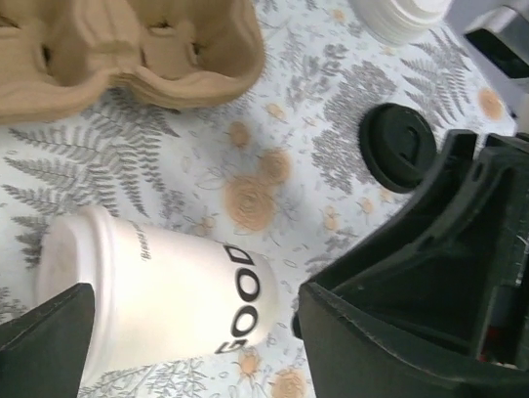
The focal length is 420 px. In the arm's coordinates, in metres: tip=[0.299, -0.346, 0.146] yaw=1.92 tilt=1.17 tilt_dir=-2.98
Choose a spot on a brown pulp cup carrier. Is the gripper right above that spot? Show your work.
Brown pulp cup carrier: at (14, 58)
Going straight down, the gripper lands at: (154, 299)
Offset right in the image ≈ -0.078 m
Offset up in the image ≈ 0.150 m
Image right, in the arm's axes = (cos(yaw), sin(yaw)) = (cos(1.92), sin(1.92)) = (-0.342, 0.940)
Image up, in the arm's axes = (-sin(yaw), cos(yaw)) = (-0.940, -0.342)
Move = offset right * image right + offset up * image up = -0.078 * (-0.342, 0.940) + 0.150 * (-0.940, -0.342) = (-0.114, -0.125) m
Goal = tip + move = (0.299, -0.346) + (-0.114, -0.125) = (0.185, -0.471) m
Length of the move = sqrt((-0.114)^2 + (-0.125)^2) = 0.169 m
Lined up (within 0.02 m)? 0.169 >= 0.02, so no
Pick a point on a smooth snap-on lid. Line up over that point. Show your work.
Smooth snap-on lid: at (398, 150)
Going straight down, the gripper lands at: (154, 299)
Offset right in the image ≈ 0.244 m
Offset up in the image ≈ 0.151 m
Image right, in the arm's axes = (cos(yaw), sin(yaw)) = (cos(1.92), sin(1.92)) = (-0.342, 0.940)
Image up, in the arm's axes = (-sin(yaw), cos(yaw)) = (-0.940, -0.342)
Move = offset right * image right + offset up * image up = 0.244 * (-0.342, 0.940) + 0.151 * (-0.940, -0.342) = (-0.225, 0.178) m
Goal = tip + move = (0.299, -0.346) + (-0.225, 0.178) = (0.074, -0.168) m
Length of the move = sqrt((-0.225)^2 + 0.178^2) = 0.287 m
Lined up already (within 0.02 m)? 0.287 >= 0.02, so no
